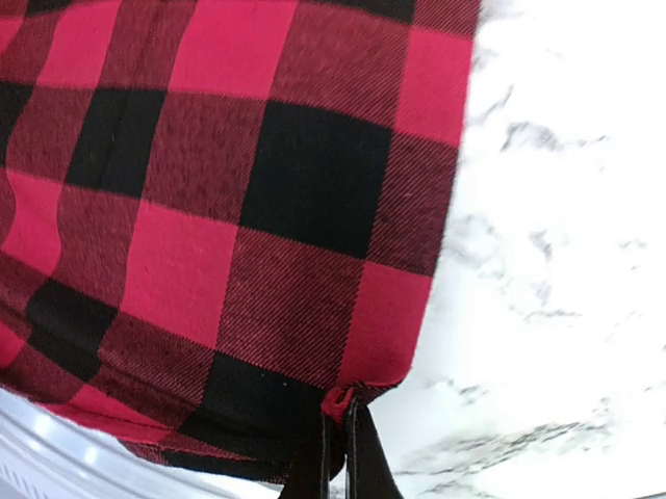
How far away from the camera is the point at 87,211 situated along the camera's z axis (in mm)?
124

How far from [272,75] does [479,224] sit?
8.7cm

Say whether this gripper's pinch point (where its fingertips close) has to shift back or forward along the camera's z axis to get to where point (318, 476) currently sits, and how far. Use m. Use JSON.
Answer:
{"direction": "back", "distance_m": 0.032}

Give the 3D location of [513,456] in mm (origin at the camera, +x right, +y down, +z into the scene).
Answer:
(82, 91, 123)

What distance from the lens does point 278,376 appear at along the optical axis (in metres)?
0.121

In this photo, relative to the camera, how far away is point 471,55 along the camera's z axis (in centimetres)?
10.8

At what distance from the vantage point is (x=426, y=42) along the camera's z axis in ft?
0.354

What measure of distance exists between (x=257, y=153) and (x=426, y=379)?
0.100 metres

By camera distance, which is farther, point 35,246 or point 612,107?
point 35,246

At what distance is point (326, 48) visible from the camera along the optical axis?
4.34 inches

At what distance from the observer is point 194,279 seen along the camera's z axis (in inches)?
4.76

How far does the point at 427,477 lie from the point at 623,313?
10.9 centimetres

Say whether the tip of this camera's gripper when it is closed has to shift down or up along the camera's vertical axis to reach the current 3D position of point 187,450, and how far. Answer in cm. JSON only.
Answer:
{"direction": "down", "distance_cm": 3.3}

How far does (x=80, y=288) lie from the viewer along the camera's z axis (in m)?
0.129

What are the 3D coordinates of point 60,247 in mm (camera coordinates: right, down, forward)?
(-116, 0, 128)

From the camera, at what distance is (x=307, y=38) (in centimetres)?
11.0

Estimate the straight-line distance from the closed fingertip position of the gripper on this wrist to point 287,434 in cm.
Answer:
3.7

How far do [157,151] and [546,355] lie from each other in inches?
6.56

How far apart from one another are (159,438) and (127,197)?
0.330ft

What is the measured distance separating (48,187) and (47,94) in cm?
4.7

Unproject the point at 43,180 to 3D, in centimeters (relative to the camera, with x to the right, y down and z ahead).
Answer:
(-12.8, -3.0, 12.6)

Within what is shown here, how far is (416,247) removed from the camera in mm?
115

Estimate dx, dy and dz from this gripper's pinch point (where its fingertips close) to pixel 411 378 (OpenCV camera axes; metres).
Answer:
(0.030, -0.004, 0.028)
